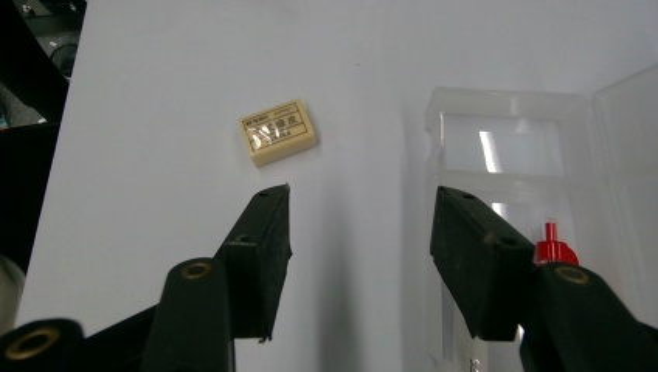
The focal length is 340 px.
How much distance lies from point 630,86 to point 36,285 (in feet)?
1.008

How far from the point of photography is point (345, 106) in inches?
6.95

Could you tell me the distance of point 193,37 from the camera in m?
0.194

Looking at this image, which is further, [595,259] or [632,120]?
[632,120]

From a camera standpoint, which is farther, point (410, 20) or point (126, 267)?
point (410, 20)

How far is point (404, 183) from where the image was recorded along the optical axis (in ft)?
0.530

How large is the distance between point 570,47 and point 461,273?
17.5 centimetres

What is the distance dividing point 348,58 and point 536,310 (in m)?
0.157

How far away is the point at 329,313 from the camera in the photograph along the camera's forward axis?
0.144m

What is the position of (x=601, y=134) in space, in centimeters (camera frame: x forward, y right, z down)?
(16.7, 13.7, -2.7)

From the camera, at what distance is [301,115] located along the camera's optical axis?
161 millimetres

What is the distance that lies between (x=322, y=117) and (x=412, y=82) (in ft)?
0.171

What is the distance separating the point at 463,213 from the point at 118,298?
0.486ft

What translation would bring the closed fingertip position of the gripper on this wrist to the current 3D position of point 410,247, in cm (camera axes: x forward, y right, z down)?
(4.0, 2.8, 1.9)

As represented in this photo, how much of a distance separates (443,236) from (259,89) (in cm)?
13.0

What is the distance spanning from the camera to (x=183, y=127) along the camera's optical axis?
17.5cm

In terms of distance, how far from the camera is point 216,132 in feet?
0.569

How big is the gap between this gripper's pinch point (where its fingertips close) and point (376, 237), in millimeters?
46

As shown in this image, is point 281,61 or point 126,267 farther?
point 281,61

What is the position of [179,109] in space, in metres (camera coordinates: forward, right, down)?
(0.179, -0.079, -0.041)

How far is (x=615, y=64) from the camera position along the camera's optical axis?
0.181 meters

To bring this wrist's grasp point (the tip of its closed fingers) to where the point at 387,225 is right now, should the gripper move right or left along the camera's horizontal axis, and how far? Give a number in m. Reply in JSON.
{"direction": "right", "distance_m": 0.018}

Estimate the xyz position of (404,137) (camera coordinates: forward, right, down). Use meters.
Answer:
(0.170, 0.039, -0.025)

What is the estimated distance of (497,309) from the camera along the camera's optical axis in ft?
0.235

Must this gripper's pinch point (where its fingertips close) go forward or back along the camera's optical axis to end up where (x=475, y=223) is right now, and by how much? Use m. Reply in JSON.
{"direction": "back", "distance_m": 0.035}
